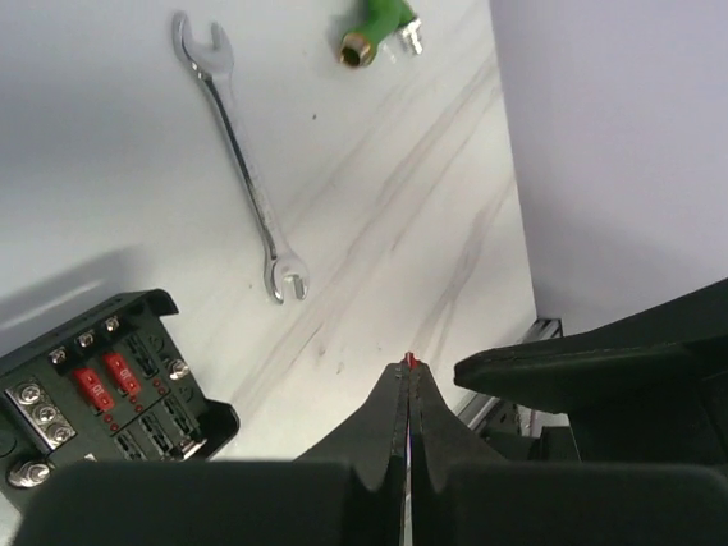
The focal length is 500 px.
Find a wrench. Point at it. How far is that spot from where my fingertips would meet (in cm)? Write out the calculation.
Where the fingertips would meet: pixel (387, 369), depth ≈ 15.0 cm
Wrench: pixel (209, 60), depth ≈ 27.9 cm
Forward = object depth - fingertip depth = 27.9 - 15.0 = 12.9 cm
Right of the fingertips ≈ -10.6 cm
Down from the fingertips ≈ -15.8 cm
Distance = √(forward² + right² + down²) = √(12.9² + (-10.6)² + (-15.8)²) = 23.0 cm
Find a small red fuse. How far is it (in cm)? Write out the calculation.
Location: (86, 377)
Opposite edges: (80, 368), (108, 410)
Size in pixels = √((108 - 80)² + (410 - 368)²) = 50 px
Actual size ≈ 2.0 cm
Depth = focal length × actual size / size in pixels = 500 × 2.0 / 50 = 20.0 cm
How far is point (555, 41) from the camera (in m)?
0.59
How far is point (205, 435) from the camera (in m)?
0.25
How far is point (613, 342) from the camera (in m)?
0.16
